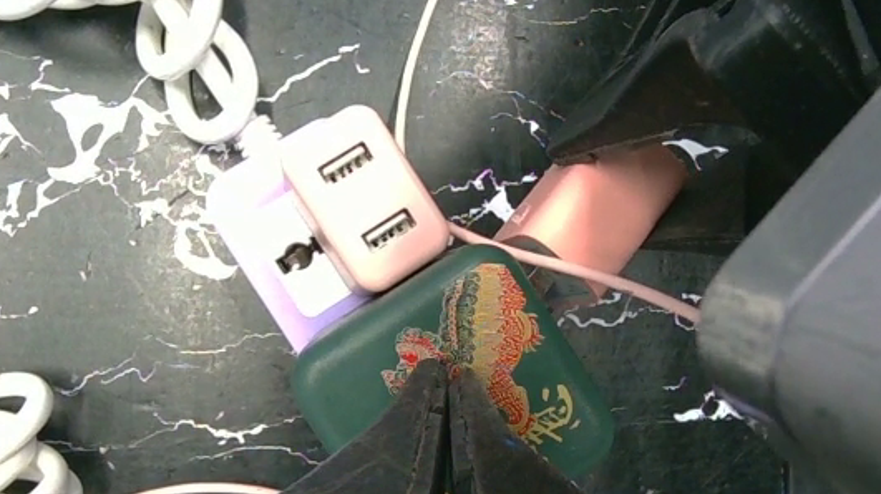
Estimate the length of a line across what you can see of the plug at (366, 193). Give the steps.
Real size ≈ 2.6 cm
Endpoints: (313, 228), (410, 165)
Apparent size = √((410 - 313)² + (228 - 165)²) = 116 px
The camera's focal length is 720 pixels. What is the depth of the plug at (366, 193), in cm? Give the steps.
Distance = focal length × real size / apparent size = 720 × 2.6 / 116 = 16.1 cm
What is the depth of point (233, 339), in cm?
22.9
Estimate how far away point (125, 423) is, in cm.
22.3
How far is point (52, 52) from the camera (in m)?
0.219
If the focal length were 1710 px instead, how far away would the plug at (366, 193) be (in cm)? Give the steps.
Distance = focal length × real size / apparent size = 1710 × 2.6 / 116 = 38.3 cm
